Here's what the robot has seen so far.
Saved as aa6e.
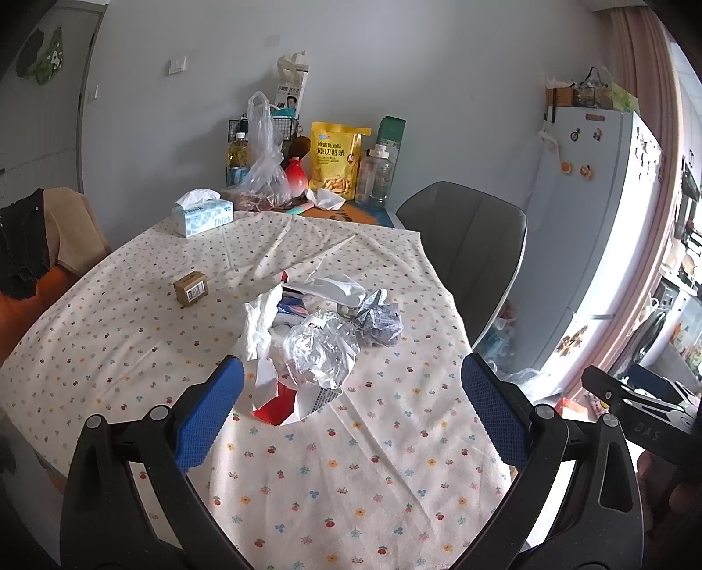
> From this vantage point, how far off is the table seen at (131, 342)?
24.9 centimeters.
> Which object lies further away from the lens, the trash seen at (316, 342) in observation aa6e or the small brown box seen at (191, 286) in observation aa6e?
The small brown box.
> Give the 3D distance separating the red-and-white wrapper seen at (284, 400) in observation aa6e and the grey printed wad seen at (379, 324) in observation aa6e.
13.8 centimeters.
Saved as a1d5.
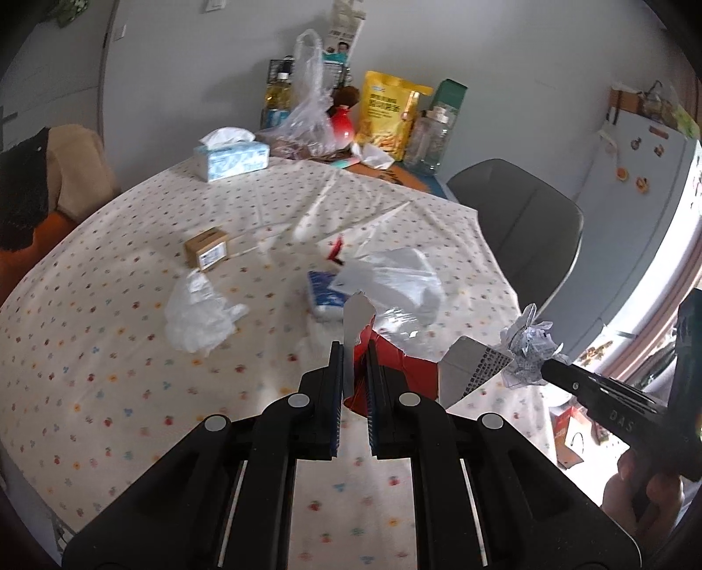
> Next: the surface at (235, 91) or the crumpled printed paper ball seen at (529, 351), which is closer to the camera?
The crumpled printed paper ball seen at (529, 351).
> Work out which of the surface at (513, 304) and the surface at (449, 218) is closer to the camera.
The surface at (513, 304).
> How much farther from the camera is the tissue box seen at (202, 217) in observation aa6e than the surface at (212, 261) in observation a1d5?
27.4 centimeters.
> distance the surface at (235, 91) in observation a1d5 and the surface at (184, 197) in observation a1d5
83.4 centimeters.
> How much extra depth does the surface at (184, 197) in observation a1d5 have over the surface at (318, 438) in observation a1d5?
31.1 centimeters.
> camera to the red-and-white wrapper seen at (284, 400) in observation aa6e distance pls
21.9 centimeters.
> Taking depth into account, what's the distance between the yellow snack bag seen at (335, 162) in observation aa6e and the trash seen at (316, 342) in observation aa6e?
75.6 centimeters.
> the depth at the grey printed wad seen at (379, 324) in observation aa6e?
30.6 centimeters.
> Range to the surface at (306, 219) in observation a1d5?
38.1 centimeters.
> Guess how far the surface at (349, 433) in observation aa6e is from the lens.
21.9 centimeters.
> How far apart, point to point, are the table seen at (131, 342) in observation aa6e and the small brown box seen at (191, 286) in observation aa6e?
11.6 centimeters.
